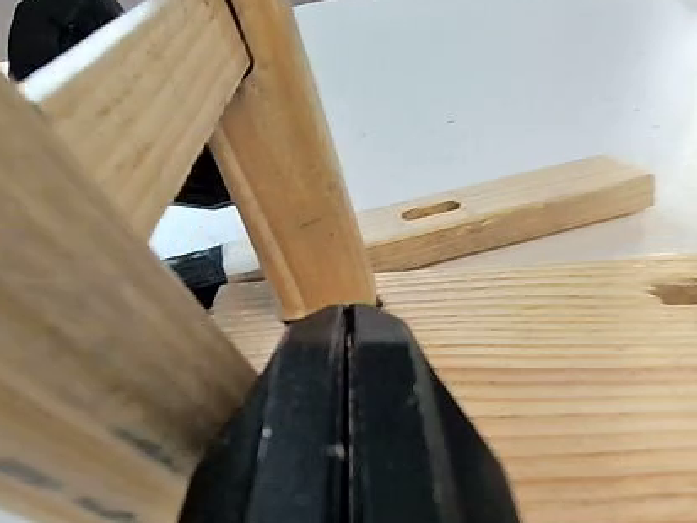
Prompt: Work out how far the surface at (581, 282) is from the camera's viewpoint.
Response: 17.3 centimeters

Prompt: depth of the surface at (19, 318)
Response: 6.4 centimeters

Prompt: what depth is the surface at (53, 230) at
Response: 6.7 centimeters

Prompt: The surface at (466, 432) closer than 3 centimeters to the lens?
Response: No

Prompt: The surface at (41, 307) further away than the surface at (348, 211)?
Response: No

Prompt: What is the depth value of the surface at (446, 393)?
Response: 6.9 centimeters

